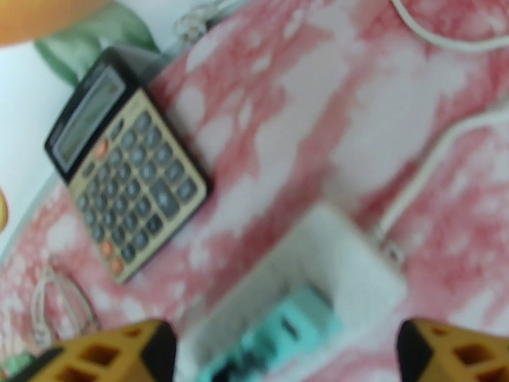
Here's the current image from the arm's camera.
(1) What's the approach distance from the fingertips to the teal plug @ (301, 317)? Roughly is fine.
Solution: 5 cm
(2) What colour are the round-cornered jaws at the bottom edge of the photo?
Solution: Yellow and black
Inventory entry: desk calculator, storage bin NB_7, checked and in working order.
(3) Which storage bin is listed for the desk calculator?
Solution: The desk calculator is listed in storage bin NB_7.
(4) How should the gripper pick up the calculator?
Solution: Grip it gently by its side edges, avoiding the screen and keys
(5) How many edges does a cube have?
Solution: A cube has twelve edges.
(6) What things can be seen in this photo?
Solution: Calculator, white block-like object with a cord, teal object, cords, patterned surface, gripper jaws
